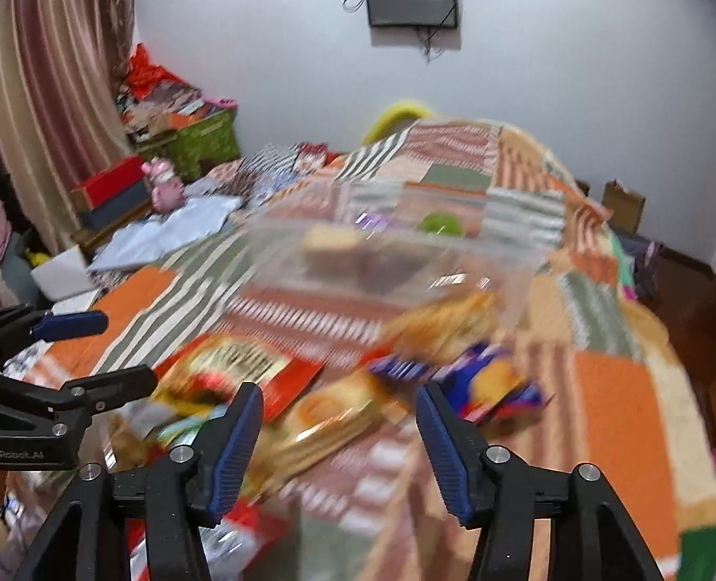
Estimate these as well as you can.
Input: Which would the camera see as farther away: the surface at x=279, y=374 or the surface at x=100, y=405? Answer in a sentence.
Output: Measured from the camera, the farther of the surface at x=279, y=374 and the surface at x=100, y=405 is the surface at x=279, y=374.
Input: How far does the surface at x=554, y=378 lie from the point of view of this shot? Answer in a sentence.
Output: From the viewpoint of this photo, the surface at x=554, y=378 is 0.215 meters away.
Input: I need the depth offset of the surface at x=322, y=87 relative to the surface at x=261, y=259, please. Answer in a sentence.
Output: The additional distance from the camera to the surface at x=322, y=87, beyond the surface at x=261, y=259, is 1.127 meters.
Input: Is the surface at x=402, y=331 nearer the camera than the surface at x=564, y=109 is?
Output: yes
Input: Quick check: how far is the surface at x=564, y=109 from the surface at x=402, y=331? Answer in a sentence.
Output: The distance from the surface at x=564, y=109 to the surface at x=402, y=331 is 1.583 meters.
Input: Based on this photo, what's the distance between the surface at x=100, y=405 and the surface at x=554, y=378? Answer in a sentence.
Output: Going straight from the surface at x=100, y=405 to the surface at x=554, y=378 covers 0.292 meters.
